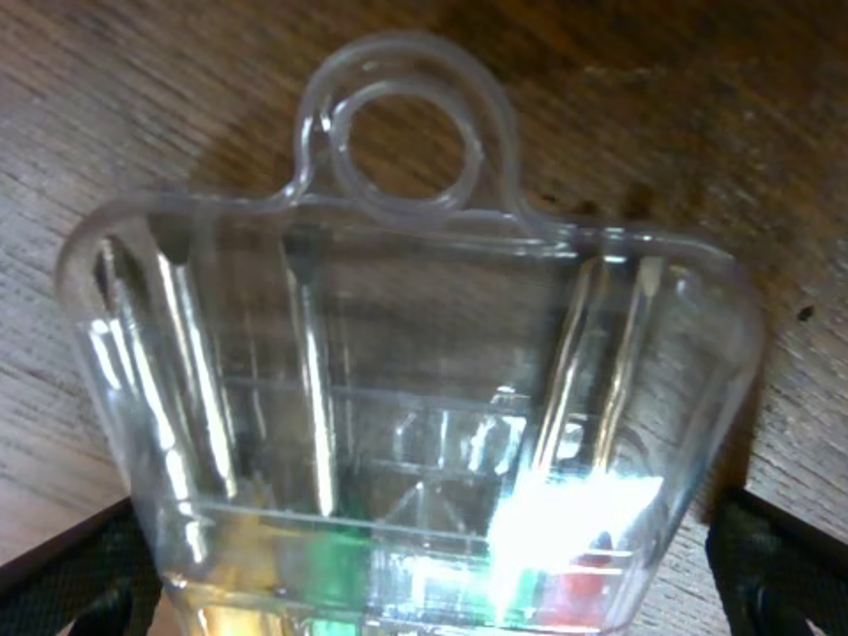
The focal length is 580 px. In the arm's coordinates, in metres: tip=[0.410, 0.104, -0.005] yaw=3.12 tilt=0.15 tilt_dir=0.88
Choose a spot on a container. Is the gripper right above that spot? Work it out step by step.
Container: pixel (419, 382)
Where the gripper would land: (437, 523)
Offset right in the picture ≈ -0.004 m
Offset up in the picture ≈ 0.028 m
Picture right, in the arm's axes = (cos(yaw), sin(yaw)) = (cos(3.12), sin(3.12)) = (-1.000, 0.022)
Picture up, in the arm's axes = (-sin(yaw), cos(yaw)) = (-0.022, -1.000)
Move = offset right * picture right + offset up * picture up = -0.004 * (-1.000, 0.022) + 0.028 * (-0.022, -1.000) = (0.003, -0.028) m
Goal = tip + move = (0.410, 0.104) + (0.003, -0.028) = (0.413, 0.076) m
Length of the move = sqrt(0.003^2 + (-0.028)^2) = 0.028 m
Lined up (within 0.02 m)? 0.028 >= 0.02, so no
